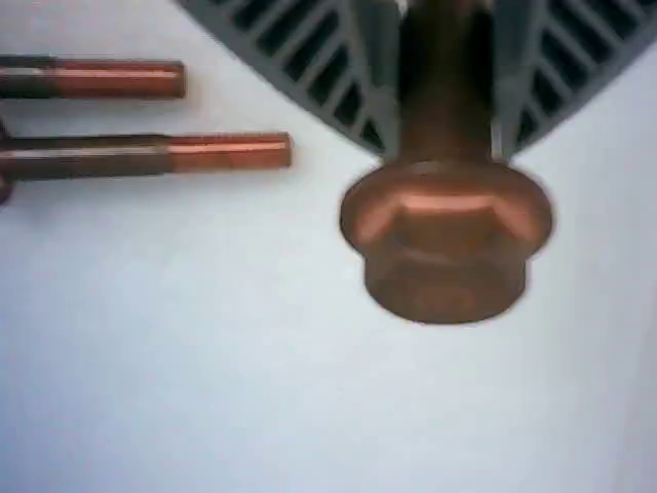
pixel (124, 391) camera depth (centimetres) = 24.2
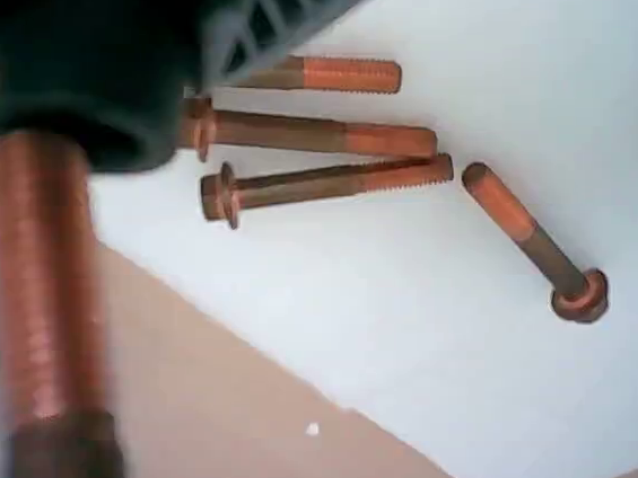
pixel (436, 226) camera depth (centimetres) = 15.1
